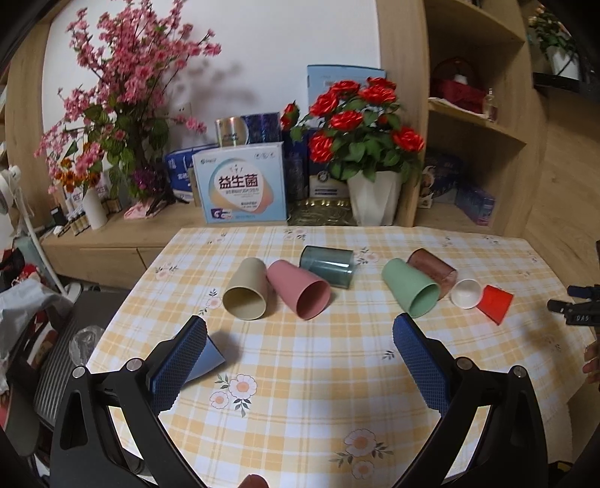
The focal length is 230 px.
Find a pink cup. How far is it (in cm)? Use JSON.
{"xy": [294, 282], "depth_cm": 35.7}
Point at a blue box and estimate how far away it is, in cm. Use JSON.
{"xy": [473, 200], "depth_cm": 69.2}
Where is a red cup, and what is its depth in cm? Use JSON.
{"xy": [492, 298], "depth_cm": 31.2}
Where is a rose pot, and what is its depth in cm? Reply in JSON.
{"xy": [374, 202], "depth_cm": 59.6}
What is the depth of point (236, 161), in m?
0.619
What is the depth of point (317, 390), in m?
0.269
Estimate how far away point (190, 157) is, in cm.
79.7
